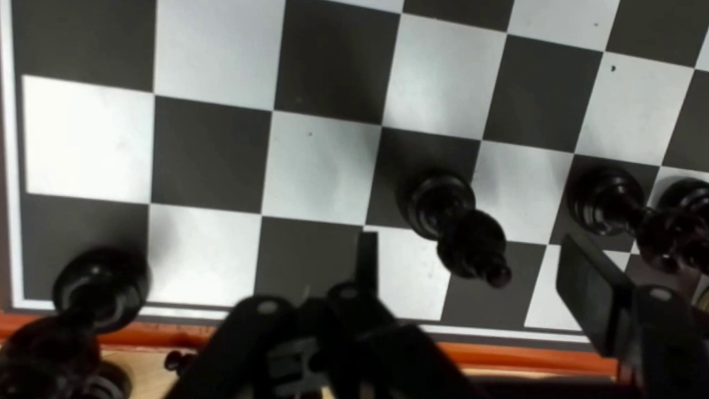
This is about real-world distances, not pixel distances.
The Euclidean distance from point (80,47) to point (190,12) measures 3.7cm.
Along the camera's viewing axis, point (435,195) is 18.0cm out.
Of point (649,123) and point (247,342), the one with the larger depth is point (649,123).
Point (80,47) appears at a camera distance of 16.9cm.
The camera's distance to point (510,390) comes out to 8.9cm.
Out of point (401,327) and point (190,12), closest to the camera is point (401,327).
